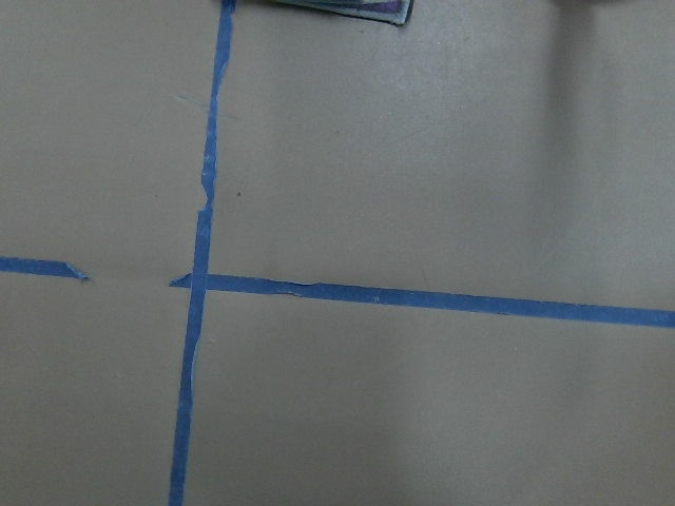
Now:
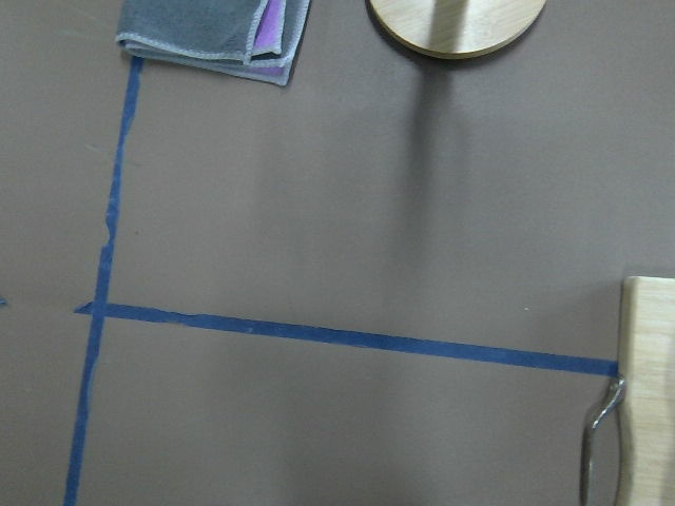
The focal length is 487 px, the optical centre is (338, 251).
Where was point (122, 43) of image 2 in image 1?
out of view
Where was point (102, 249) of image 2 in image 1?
[199, 214]
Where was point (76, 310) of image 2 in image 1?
[172, 283]
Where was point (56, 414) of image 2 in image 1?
[154, 402]
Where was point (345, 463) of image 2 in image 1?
[491, 443]
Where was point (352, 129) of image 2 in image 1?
[483, 69]
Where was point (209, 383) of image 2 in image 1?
[331, 360]
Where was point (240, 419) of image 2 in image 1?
[369, 398]
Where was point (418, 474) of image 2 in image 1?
[575, 452]
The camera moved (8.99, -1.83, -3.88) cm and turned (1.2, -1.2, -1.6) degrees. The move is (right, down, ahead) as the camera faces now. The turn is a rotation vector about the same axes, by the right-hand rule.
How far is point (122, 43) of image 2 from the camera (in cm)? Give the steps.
Same point in image 1: out of view, so can't triangulate
Depth by eye: about 35.3 cm
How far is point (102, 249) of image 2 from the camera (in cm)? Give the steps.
Same point in image 1: (199, 214)
Lens distortion: small
Without the rotation = (199, 214) rotated by (-1.2, 1.2, 1.6) degrees = (211, 221)
Parallax in x = 211 - 102 = 109 px
Pixels from centre = 211 - 338 = -127 px
Depth = (focal length * move right - pixels from centre * move ahead) / parallax = (487 * 8.99 - (-127) * (-3.88)) / 109 = (4378.13 - 492.76) / 109 = 3885.37 / 109 = 35.6 cm
